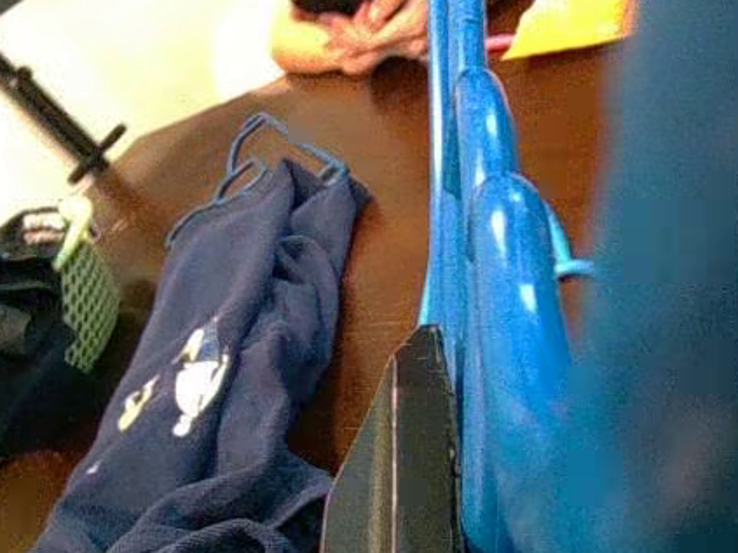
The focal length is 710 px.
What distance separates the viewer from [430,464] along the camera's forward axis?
0.073m

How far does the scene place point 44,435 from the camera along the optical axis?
0.502 m

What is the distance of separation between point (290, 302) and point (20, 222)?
0.376 m

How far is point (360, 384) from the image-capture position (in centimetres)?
36.7

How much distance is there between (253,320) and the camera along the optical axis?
1.298ft

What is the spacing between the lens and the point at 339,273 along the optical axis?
46.1 centimetres

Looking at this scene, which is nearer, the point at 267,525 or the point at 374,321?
the point at 267,525

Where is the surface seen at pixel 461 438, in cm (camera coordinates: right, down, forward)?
(1.0, 1.7, 7.7)

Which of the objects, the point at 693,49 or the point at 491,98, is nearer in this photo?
the point at 693,49

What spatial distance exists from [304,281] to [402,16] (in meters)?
0.294

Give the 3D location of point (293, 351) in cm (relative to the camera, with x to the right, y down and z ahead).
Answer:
(-3.8, 3.7, 36.8)

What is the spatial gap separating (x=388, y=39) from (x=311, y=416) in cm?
38.2

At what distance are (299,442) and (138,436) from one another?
0.252 ft

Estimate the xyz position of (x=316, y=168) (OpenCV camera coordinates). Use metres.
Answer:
(-0.046, -0.100, 0.640)

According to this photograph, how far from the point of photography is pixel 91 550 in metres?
0.304

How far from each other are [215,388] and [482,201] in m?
0.300

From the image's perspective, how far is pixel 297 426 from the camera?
1.227 feet

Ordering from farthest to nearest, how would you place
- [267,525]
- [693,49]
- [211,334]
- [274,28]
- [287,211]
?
[274,28]
[287,211]
[211,334]
[267,525]
[693,49]

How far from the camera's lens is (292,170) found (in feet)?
1.915

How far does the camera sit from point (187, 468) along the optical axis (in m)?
0.324

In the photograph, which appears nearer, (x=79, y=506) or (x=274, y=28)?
(x=79, y=506)

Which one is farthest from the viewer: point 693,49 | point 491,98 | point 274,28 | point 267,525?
point 274,28

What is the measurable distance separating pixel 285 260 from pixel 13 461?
0.270 meters
